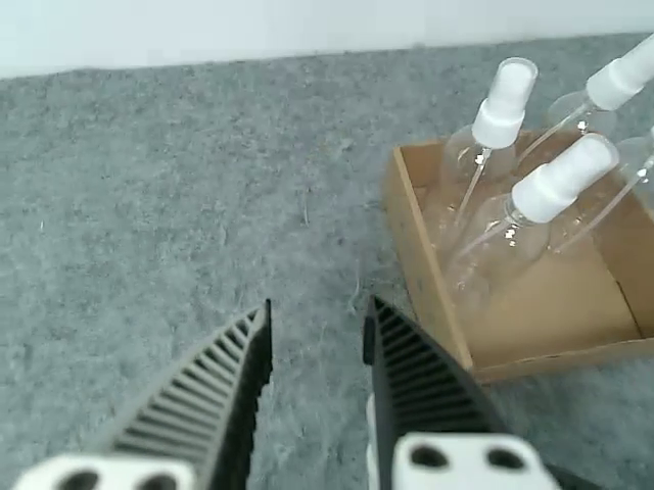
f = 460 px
Report the depth value at the surface at [93, 246]. Answer in centimetres. A rough figure will do. Answer in a sentence. The camera's distance to the surface at [93, 246] comes out to 31cm.
Distance, the surface at [93, 246] to the surface at [560, 403]? Answer in centimetres. A rough figure will do. Answer in a sentence. The surface at [93, 246] and the surface at [560, 403] are 31cm apart.
need distance the surface at [584, 277] to the surface at [575, 415]
Answer in centimetres. A rough figure will do. Answer in a sentence. Going straight from the surface at [584, 277] to the surface at [575, 415] covers 9cm.
Give the depth of the surface at [507, 29] relative to the camera. Answer in centimetres. A rough figure will do. Answer in a sentence. From the lens, the surface at [507, 29] is about 41cm away.
Which is nearest the camera out of the surface at [532, 196] and the surface at [560, 403]? Answer in a sentence. Of the surface at [532, 196] and the surface at [560, 403], nearest the camera position is the surface at [532, 196].
